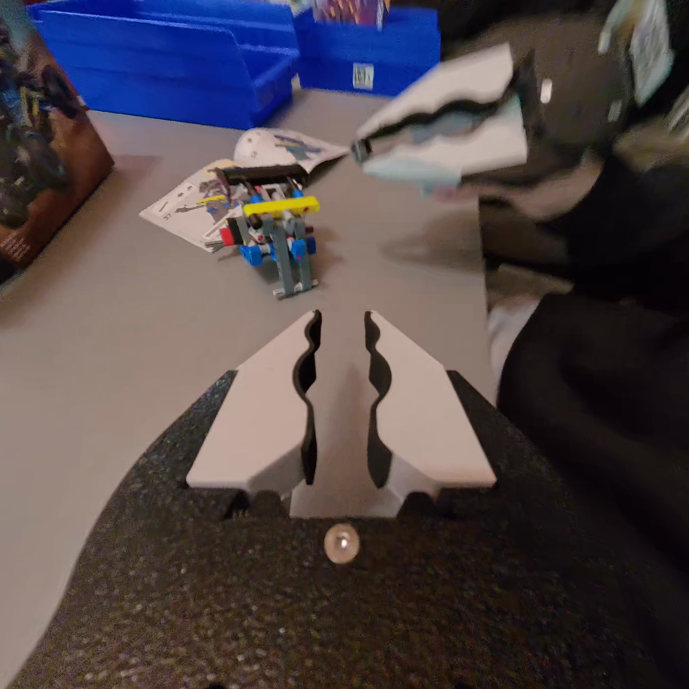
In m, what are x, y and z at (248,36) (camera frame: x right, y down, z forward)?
(-0.158, -0.509, 0.478)

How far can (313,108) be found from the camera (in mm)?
486

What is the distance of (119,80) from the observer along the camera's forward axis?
15.61 inches

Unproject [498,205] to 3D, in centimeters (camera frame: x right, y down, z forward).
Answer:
(17.7, -16.0, 33.2)

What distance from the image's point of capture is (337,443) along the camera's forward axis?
0.17m

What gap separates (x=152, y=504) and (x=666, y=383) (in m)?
0.24

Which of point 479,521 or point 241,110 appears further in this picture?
point 241,110

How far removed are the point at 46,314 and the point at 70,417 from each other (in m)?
0.10

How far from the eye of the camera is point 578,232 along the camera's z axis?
24.8cm

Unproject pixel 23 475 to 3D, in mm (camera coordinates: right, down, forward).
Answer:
(-172, 70, 155)

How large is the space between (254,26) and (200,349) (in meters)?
0.58

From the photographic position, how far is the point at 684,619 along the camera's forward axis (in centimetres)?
11.6

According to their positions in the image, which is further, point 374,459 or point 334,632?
point 374,459

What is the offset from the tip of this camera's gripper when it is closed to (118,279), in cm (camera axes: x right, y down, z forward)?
(-18.9, -4.0, 8.9)

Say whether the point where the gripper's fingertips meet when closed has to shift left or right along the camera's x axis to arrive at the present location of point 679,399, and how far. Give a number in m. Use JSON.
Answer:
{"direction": "right", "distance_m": 0.172}

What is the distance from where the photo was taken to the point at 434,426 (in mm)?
77

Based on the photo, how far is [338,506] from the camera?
0.15m

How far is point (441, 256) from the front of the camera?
27.7 centimetres

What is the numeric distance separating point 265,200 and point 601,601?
9.54 inches

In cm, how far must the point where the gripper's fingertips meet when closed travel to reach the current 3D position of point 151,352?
14.6

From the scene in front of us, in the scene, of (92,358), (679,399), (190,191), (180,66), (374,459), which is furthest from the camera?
(180,66)

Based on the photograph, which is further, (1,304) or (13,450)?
(1,304)

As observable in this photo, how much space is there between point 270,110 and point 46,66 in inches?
10.86

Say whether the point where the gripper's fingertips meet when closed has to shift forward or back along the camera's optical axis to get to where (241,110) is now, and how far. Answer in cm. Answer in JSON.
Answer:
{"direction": "forward", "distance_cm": 24.5}

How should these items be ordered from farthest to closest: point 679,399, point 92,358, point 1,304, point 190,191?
point 190,191 → point 1,304 → point 92,358 → point 679,399

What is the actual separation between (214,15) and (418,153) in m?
0.57

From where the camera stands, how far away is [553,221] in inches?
9.87
